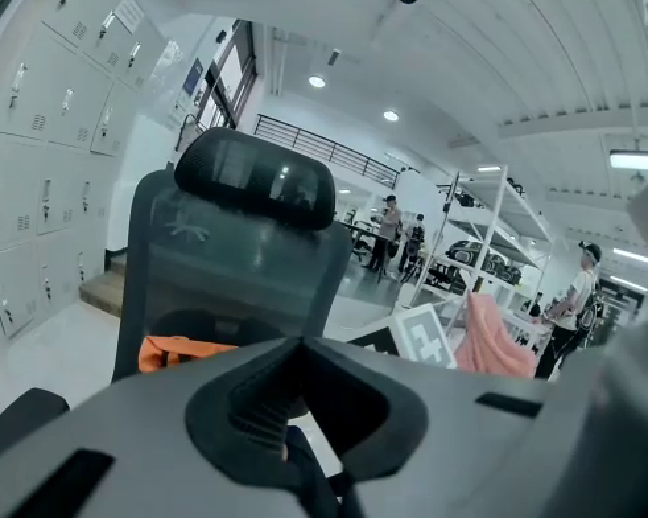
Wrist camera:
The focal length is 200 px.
1. Can you tell how far the point at (242, 268) is from the camera? Reply in plain English.
40.7 centimetres, roughly.
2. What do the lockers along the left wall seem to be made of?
painted metal
3. Which is farther out, the spot @ (176, 353) or the point at (283, 301)? Reply in plain English.
the point at (283, 301)
4. How far back from the point at (321, 216) is the point at (164, 102) along the optical axis? Reply in plain English.
It's 87.8 centimetres farther away.
5. Give me the depth of the point at (192, 245). Reply in plain English.
The point at (192, 245) sits about 35.6 centimetres away.
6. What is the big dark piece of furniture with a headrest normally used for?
sitting on
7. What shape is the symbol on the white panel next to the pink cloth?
cross
